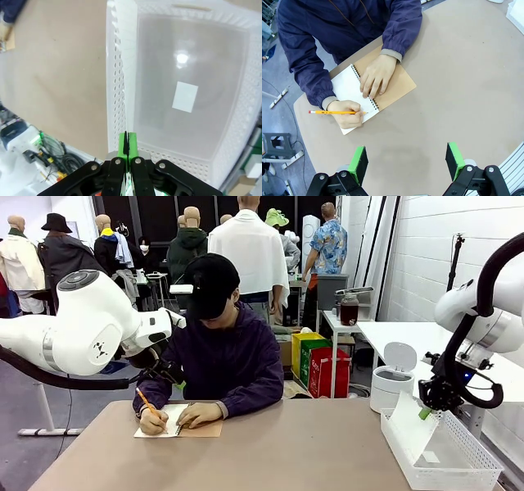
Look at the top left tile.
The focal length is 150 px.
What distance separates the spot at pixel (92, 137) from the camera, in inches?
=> 15.4 in
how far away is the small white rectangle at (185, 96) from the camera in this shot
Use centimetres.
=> 24.4 cm
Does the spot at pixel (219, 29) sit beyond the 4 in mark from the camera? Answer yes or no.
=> yes
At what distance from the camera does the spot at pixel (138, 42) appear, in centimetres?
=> 24.4 cm
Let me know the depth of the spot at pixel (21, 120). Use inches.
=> 83.6 in
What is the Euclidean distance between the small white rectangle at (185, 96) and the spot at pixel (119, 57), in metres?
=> 0.128 m
